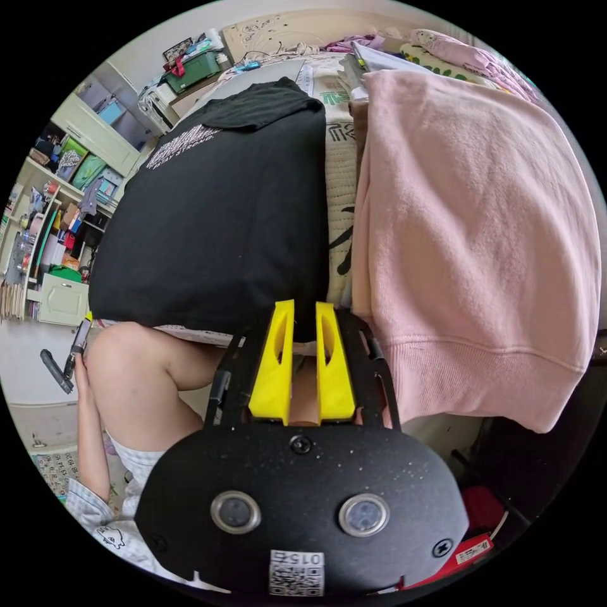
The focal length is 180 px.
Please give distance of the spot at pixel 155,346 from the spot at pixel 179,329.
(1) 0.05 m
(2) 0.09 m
1
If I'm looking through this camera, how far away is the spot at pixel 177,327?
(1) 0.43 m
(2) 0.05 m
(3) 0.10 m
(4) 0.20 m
4
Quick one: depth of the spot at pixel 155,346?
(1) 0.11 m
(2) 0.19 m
2
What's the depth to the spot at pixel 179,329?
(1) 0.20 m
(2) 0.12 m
1
